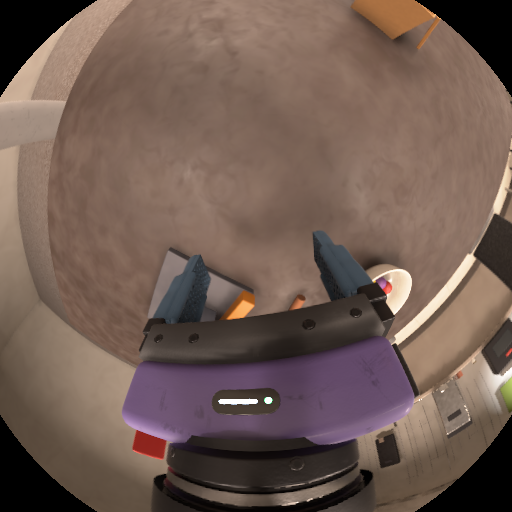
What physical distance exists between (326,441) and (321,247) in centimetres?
11.1

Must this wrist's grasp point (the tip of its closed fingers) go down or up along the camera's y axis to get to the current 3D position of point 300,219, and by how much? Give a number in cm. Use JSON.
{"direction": "up", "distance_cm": 4.7}

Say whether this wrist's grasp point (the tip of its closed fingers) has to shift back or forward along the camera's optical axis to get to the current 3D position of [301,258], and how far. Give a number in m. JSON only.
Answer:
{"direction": "forward", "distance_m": 0.096}

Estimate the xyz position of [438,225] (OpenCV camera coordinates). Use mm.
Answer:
(347, -58, 216)

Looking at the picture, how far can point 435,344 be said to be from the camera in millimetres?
1341

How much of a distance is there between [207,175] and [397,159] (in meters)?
0.256

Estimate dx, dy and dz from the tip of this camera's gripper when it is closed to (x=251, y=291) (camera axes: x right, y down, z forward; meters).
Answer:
(-0.009, 0.052, 0.115)

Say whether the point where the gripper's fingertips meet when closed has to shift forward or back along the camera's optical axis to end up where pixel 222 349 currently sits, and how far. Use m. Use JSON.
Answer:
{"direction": "back", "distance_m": 0.098}

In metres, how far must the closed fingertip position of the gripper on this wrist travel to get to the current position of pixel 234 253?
0.097

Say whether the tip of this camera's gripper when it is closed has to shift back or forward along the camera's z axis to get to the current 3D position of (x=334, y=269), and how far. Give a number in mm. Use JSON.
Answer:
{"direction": "back", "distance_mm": 58}

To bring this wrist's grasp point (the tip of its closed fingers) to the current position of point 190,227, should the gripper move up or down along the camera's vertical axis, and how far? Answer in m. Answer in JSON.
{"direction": "up", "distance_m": 0.038}

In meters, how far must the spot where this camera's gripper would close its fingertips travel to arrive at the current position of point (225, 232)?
0.091

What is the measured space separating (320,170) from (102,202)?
0.310 metres

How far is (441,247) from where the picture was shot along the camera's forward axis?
240mm

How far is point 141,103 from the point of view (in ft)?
0.445

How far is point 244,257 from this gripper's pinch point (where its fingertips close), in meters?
0.096

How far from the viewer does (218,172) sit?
7.51 inches

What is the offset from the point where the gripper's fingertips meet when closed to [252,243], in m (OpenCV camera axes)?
(-0.007, -0.017, 0.084)

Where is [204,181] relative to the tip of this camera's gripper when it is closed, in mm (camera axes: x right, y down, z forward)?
(-63, -88, 42)

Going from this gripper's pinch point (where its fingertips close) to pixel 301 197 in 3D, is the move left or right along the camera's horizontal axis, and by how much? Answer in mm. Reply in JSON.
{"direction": "right", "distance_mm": 53}
